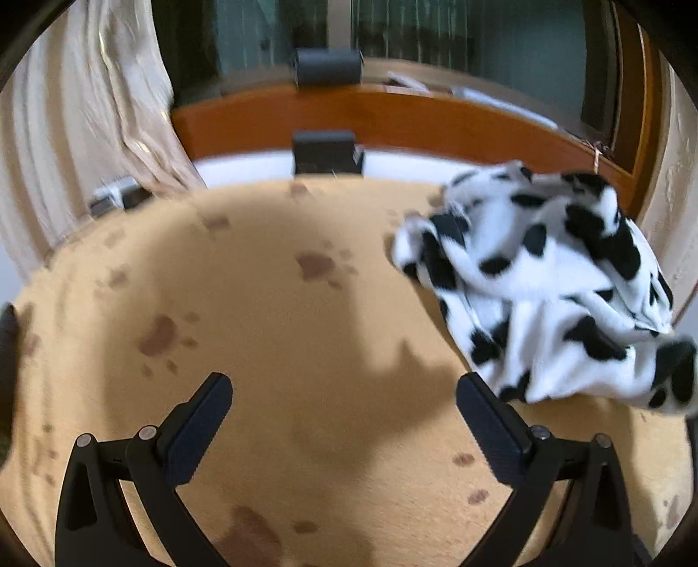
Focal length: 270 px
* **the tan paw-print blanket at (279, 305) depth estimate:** 201 mm
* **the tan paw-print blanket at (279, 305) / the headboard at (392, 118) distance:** 411 mm
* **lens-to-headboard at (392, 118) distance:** 404 mm
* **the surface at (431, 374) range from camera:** 165 mm
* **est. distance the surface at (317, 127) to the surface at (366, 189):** 187 mm
